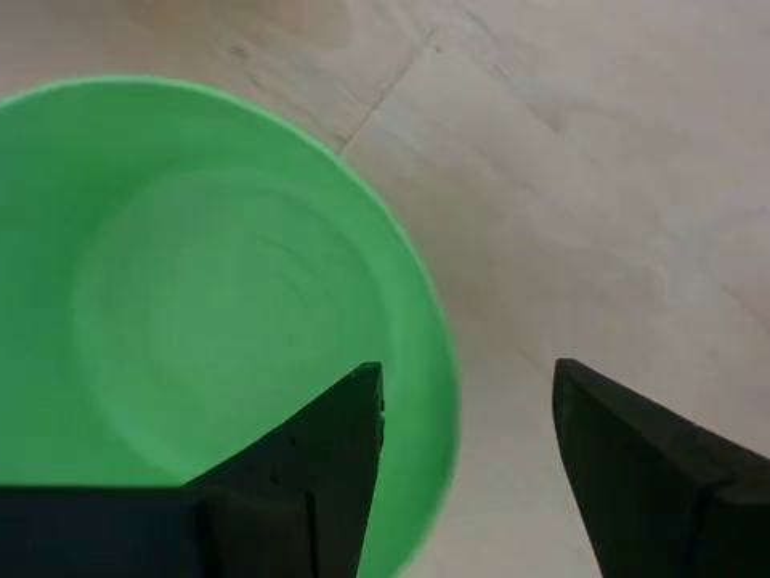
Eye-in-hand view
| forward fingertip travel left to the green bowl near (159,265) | 0.03 meters. |
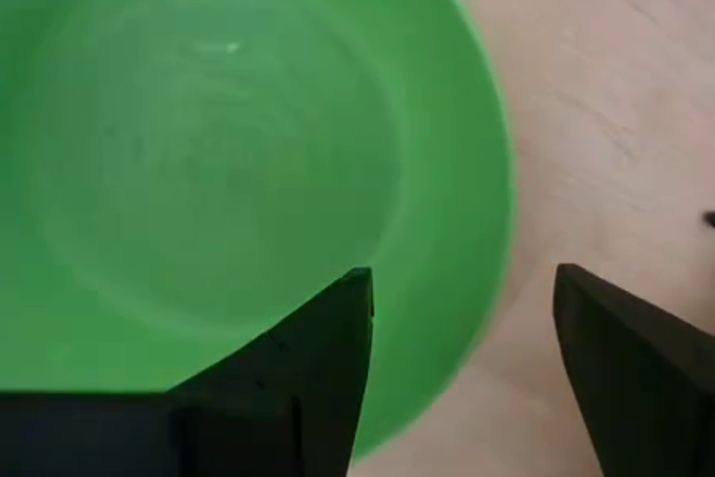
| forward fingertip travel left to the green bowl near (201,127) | 0.03 meters. |
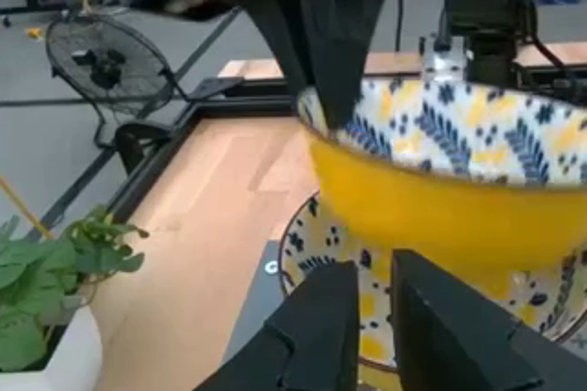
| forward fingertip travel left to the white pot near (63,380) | 0.22 meters. |
